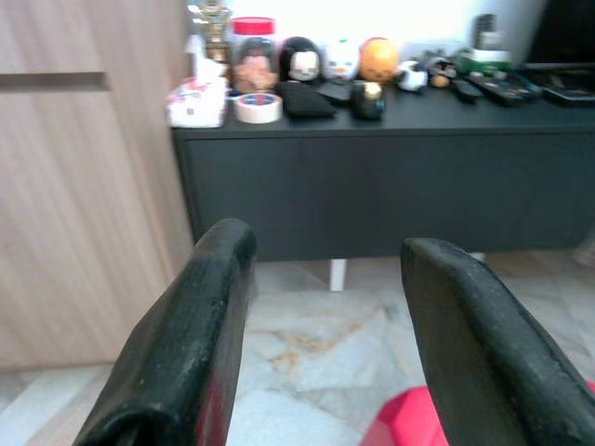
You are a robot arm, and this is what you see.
Is the spot at (255, 105) more remote from the camera than the red stool near (409, 424)? Reply YES or NO. -> YES
What's the length of the vector from the red stool near (409, 424) to the spot at (364, 85)? -> 64.0cm
Let me know the depth of the spot at (55, 232). -> 63.8cm
